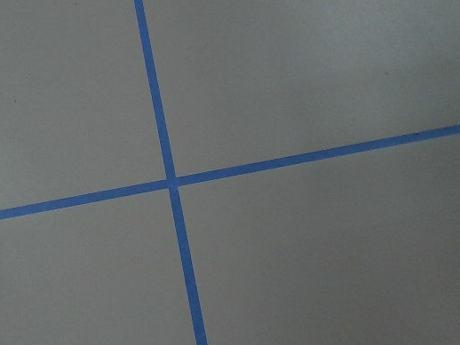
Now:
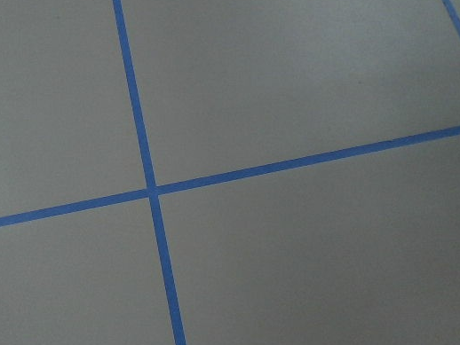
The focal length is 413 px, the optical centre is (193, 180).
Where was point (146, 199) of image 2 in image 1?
[166, 191]
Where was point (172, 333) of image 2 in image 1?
[192, 328]
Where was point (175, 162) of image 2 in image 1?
[195, 153]
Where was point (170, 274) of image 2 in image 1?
[190, 267]
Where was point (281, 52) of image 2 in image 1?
[305, 41]
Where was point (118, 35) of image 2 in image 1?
[137, 22]
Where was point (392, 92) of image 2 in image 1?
[419, 83]
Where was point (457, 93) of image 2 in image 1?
out of view
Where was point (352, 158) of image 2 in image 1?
[378, 150]
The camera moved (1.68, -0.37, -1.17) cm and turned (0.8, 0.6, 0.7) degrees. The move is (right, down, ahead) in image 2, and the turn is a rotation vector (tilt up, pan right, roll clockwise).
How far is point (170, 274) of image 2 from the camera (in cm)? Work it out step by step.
Match in image 1: (190, 267)
Lens distortion: small
Corrected for the turn = (190, 267) rotated by (-0.8, -0.6, -0.7) degrees = (187, 273)
Disparity in x = 187 - 170 = 17 px
Pixels from centre = 187 - 193 = -6 px
Depth = (focal length × move right - pixels from centre × move ahead) / disparity = (413 × 1.68 - (-6) × (-1.17)) / 17 = (693.84 - 7.02) / 17 = 686.82 / 17 = 40.4 cm
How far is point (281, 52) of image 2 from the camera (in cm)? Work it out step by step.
Match in image 1: (305, 41)
Lens distortion: small
Corrected for the turn = (305, 41) rotated by (-0.8, -0.6, -0.7) degrees = (298, 46)
Disparity in x = 298 - 281 = 17 px
Pixels from centre = 298 - 193 = 105 px
Depth = (focal length × move right - pixels from centre × move ahead) / disparity = (413 × 1.68 - 105 × (-1.17)) / 17 = (693.84 - (-122.85)) / 17 = 816.69 / 17 = 48.0 cm
